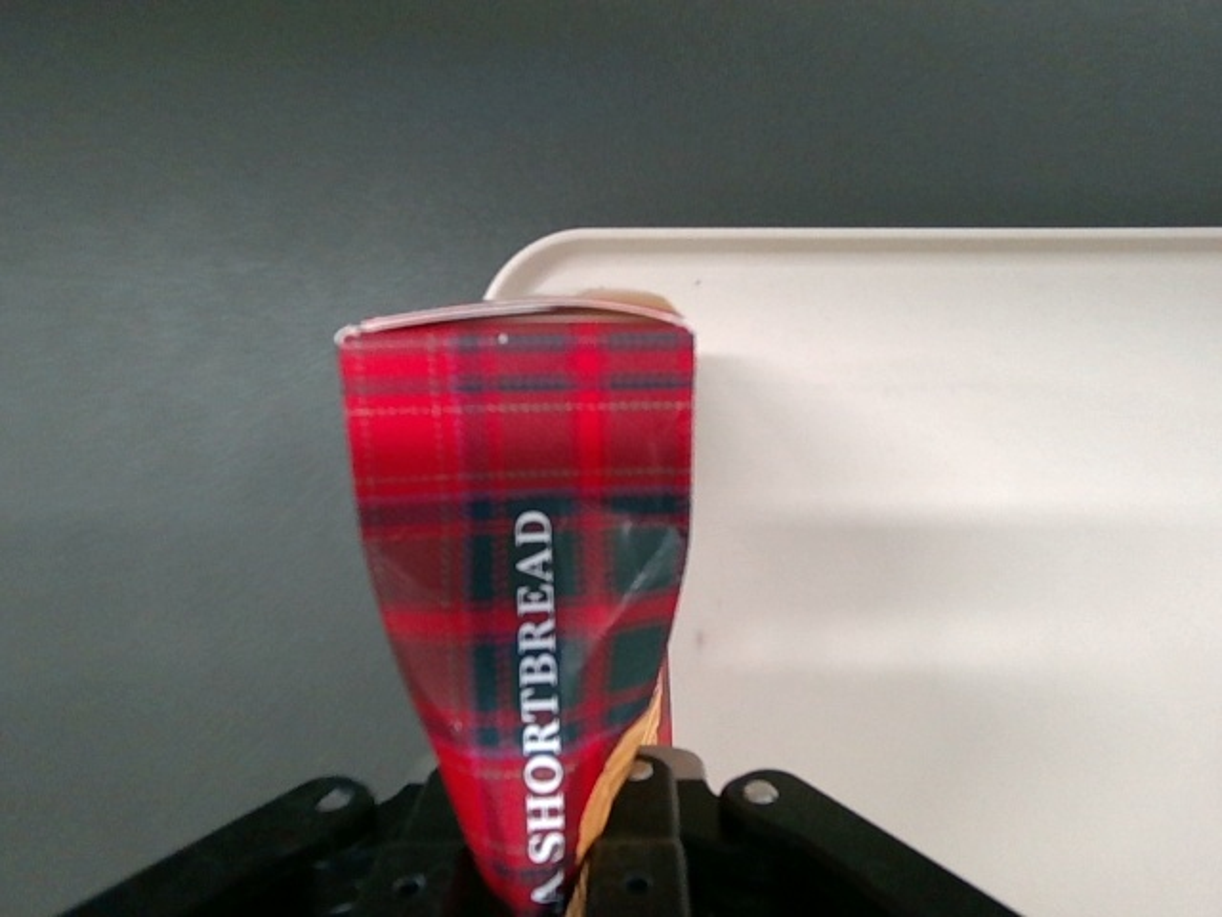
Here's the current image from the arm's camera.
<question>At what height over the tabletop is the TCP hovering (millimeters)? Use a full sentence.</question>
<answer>The tool tip's height over the tabletop is 70 millimeters.</answer>
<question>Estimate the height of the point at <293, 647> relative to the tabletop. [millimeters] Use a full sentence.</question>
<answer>The point at <293, 647> is 0 millimeters above the tabletop.</answer>
